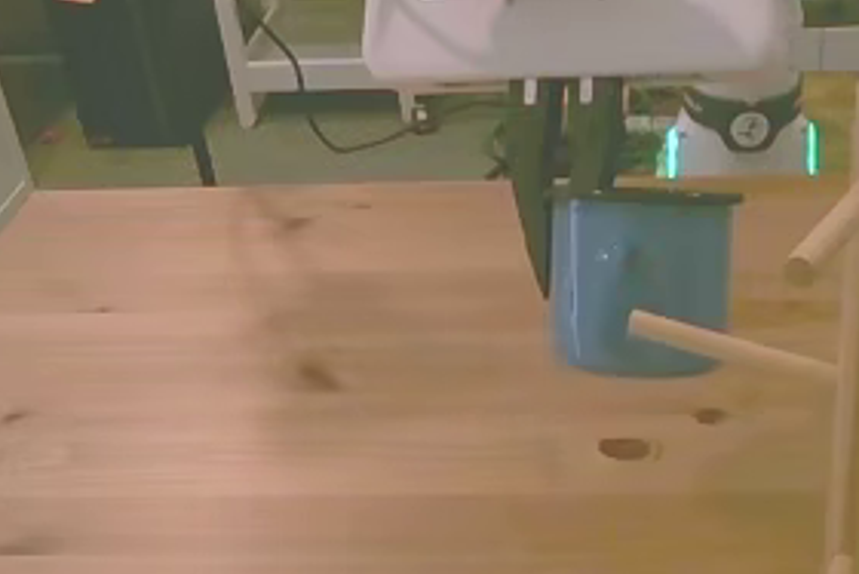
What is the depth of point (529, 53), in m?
0.551
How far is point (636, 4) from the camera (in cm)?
53.4
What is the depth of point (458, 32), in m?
0.564
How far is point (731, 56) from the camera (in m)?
0.520
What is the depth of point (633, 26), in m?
0.533
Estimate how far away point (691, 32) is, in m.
0.524
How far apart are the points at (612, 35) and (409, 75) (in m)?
0.113
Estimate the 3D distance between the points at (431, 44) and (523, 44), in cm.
4.7
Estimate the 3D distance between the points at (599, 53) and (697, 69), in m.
0.047
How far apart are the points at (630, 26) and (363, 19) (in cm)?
13.5
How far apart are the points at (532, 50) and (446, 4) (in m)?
0.051
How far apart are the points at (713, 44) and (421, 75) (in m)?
0.152
